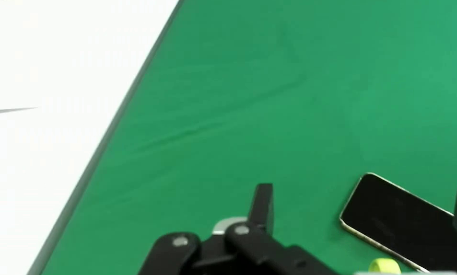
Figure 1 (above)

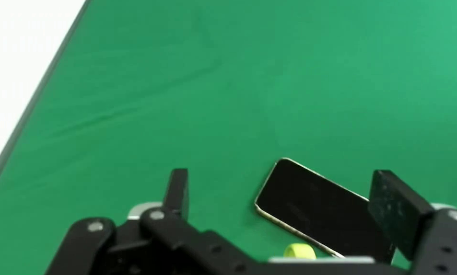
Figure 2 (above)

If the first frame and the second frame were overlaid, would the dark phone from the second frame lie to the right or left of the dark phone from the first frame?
Left
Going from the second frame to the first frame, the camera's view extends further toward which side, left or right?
Left
